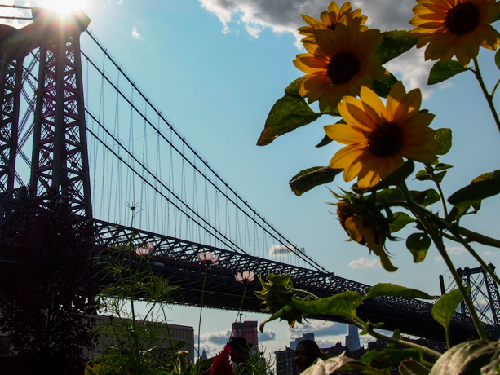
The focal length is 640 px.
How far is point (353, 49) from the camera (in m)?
0.80
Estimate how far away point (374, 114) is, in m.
0.72
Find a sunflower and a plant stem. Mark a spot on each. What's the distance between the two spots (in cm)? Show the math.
Sunflower: pixel (381, 134), depth: about 71.4 cm
Plant stem: pixel (447, 260), depth: about 68.1 cm
Offset in the image plane: about 14.8 cm
Depth offset = 71.4 - 68.1 = 3.3 cm
Total distance = sqrt(offset in the image plane^2 + depth offset^2) = sqrt(14.8^2 + 3.3^2) = 15.2 cm
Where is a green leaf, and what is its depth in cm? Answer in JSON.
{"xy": [477, 368], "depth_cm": 54.3}
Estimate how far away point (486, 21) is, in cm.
82.6
